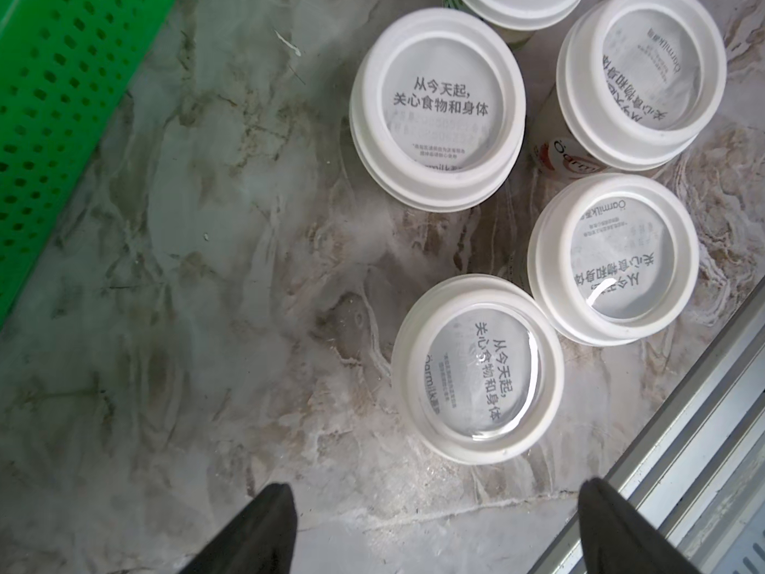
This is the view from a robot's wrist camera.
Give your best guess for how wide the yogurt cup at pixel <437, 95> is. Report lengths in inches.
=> 2.7 inches
